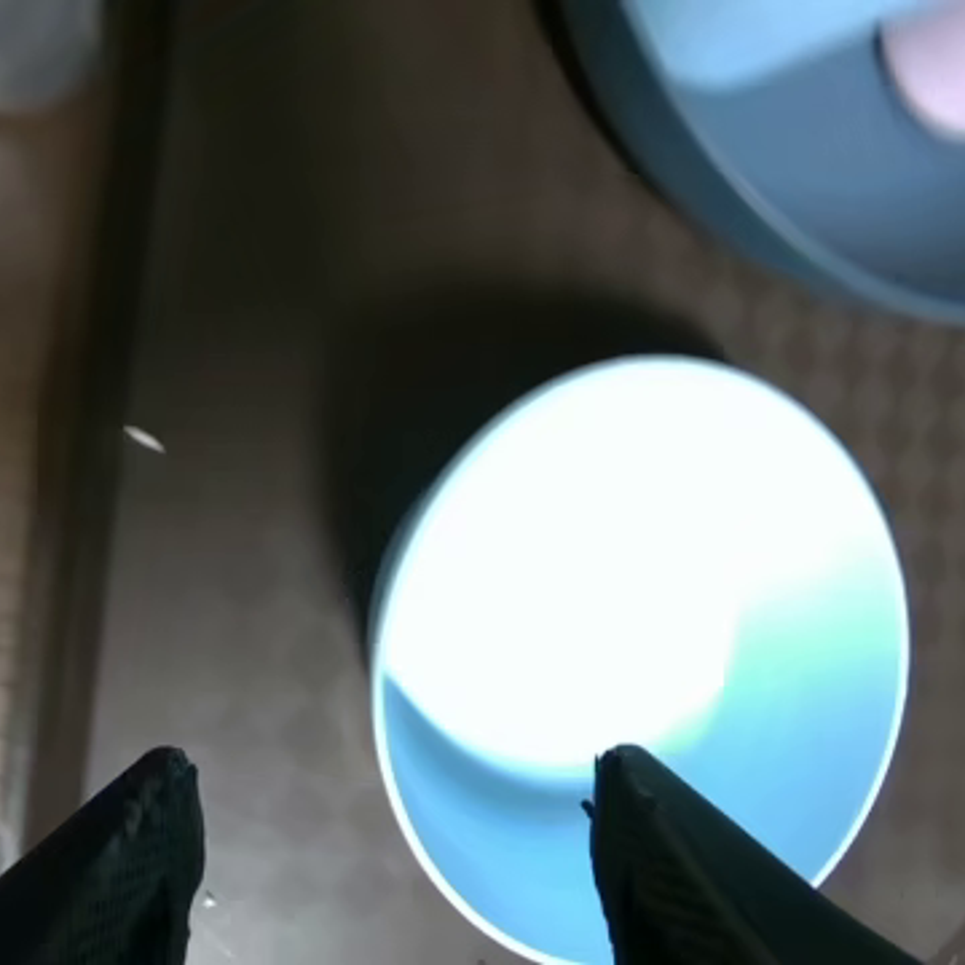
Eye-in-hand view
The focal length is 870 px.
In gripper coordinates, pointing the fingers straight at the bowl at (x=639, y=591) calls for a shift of 6.3cm right and 4.6cm down.
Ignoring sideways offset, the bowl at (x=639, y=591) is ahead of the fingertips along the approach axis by 11.1cm.
